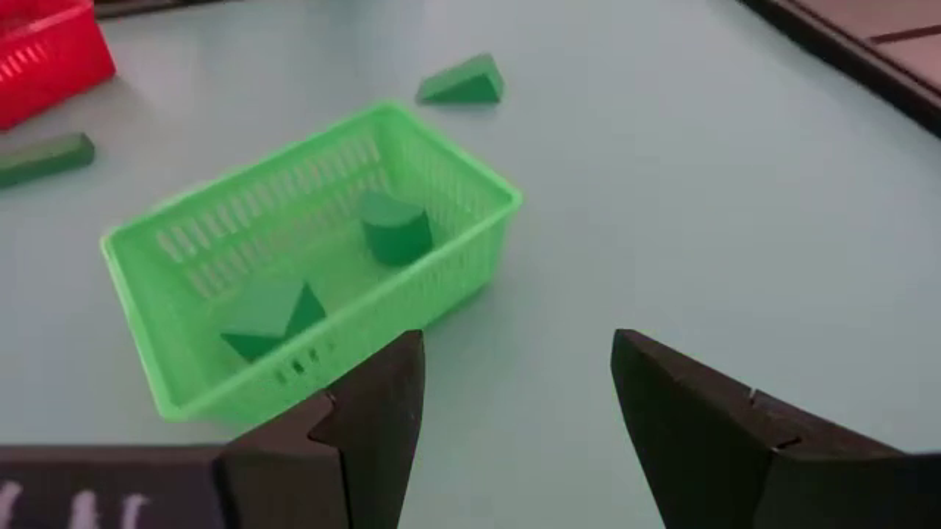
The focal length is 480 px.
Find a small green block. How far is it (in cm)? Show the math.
Position in the image: (280, 309)
Edges: (226, 339), (309, 287)
Apparent size = sqrt((309 - 226)^2 + (339 - 287)^2) = 98 px
Actual size: about 3.9 cm
Depth = focal length * actual size / apparent size = 480 * 3.9 / 98 = 19.1 cm
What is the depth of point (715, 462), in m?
0.07
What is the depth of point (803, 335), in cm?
20.9
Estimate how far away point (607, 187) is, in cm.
28.0
